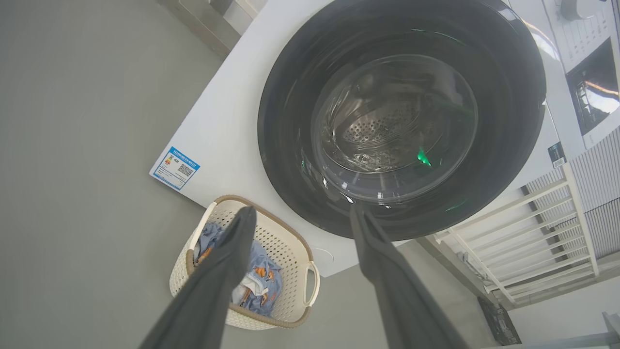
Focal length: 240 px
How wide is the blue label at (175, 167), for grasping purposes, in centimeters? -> 6.6 cm, roughly.
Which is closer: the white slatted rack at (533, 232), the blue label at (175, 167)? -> The blue label is the nearer one.
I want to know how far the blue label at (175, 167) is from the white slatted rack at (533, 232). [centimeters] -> It comes to 209.9 cm.
